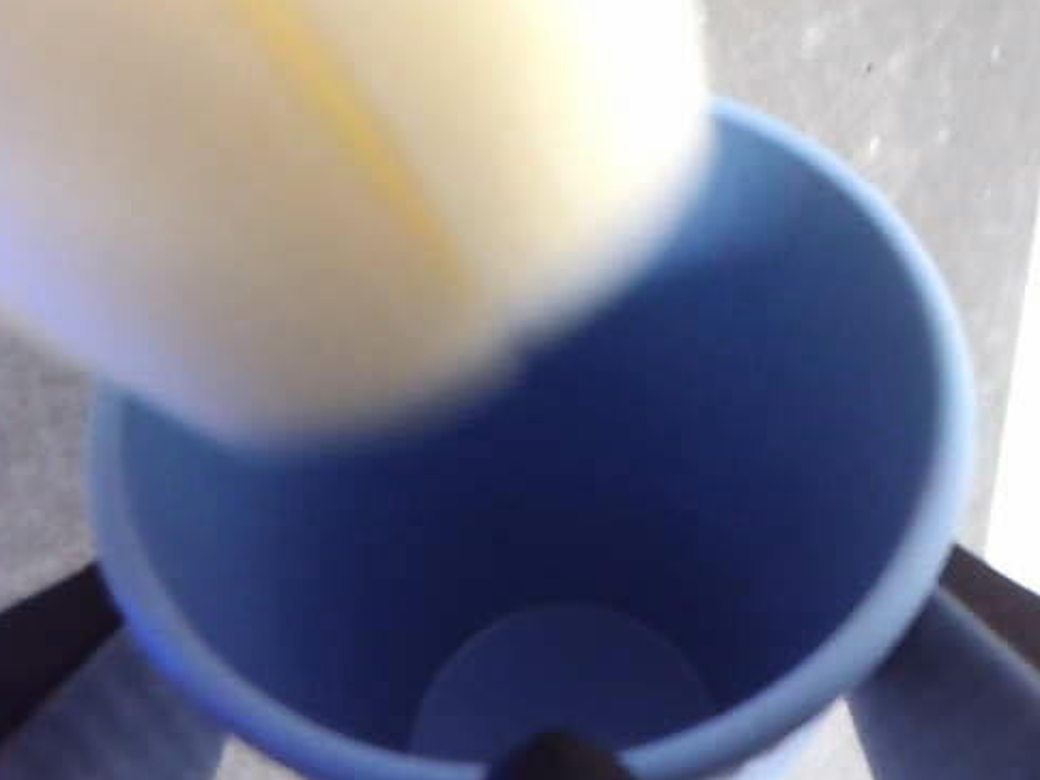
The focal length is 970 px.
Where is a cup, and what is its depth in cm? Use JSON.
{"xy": [682, 529], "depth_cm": 14.1}
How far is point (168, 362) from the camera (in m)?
0.088
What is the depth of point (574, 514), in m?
0.149
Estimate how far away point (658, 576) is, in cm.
15.1
